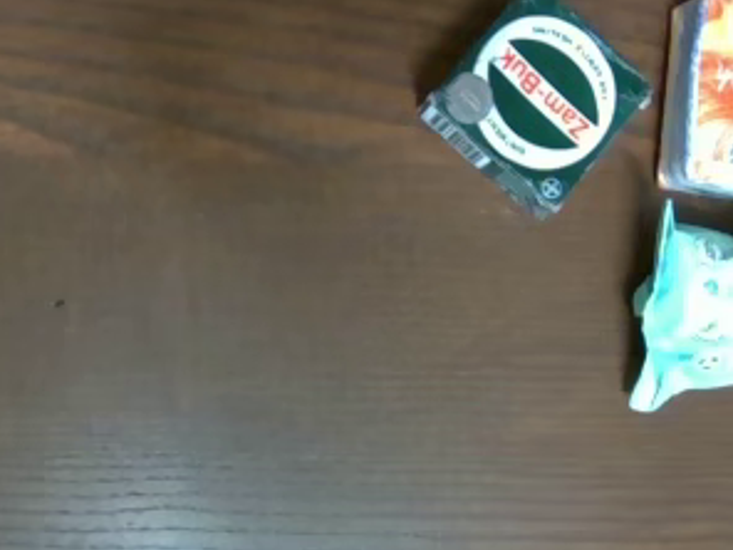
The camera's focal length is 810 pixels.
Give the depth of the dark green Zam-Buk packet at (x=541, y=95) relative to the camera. Measured from the camera, the dark green Zam-Buk packet at (x=541, y=95) is 30cm away.
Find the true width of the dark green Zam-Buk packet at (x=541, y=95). The dark green Zam-Buk packet at (x=541, y=95) measures 6cm across.
